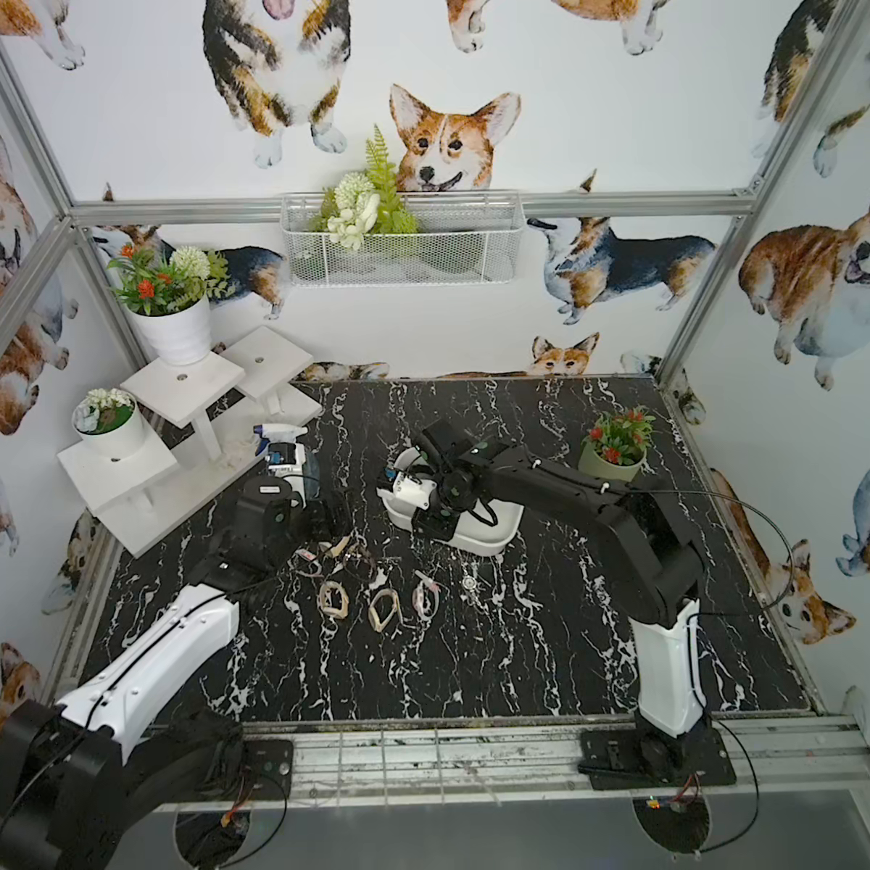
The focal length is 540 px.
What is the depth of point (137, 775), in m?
0.506
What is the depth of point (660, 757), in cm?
65.5
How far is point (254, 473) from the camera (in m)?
1.087
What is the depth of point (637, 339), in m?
1.223
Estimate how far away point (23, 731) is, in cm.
41.2
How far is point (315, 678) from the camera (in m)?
0.834
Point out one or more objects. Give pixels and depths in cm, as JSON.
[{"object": "large white pot red flowers", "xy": [167, 299], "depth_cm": 86.1}, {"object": "white tiered plant stand", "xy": [207, 415], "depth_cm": 101.3}, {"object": "beige slim strap watch", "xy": [380, 624], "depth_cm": 85.7}, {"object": "small white pot white flowers", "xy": [109, 421], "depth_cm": 85.9}]
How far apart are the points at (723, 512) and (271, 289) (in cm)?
100.9
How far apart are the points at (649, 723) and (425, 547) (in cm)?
43.0
